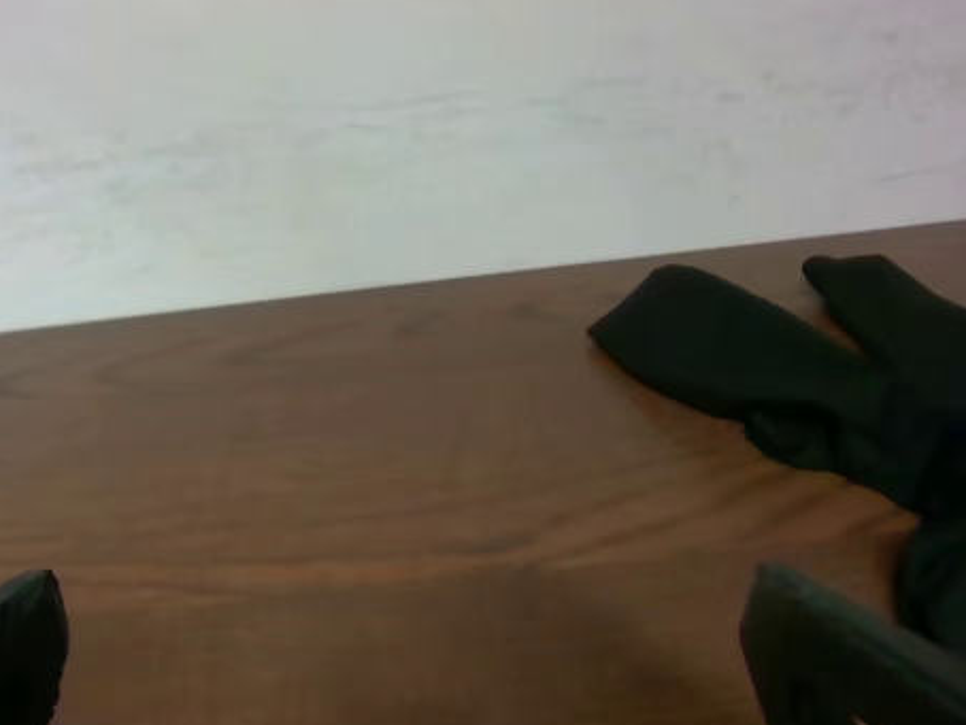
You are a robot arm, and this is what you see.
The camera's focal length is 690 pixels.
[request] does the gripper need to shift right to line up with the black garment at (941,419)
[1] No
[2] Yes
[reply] [2] Yes
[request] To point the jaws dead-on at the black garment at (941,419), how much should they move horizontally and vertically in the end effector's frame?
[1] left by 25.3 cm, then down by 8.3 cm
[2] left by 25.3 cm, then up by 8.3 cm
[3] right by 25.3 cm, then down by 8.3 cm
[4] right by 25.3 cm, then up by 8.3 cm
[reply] [3] right by 25.3 cm, then down by 8.3 cm
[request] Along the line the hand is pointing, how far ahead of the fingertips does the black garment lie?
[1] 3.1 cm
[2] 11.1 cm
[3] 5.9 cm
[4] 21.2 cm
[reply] [4] 21.2 cm
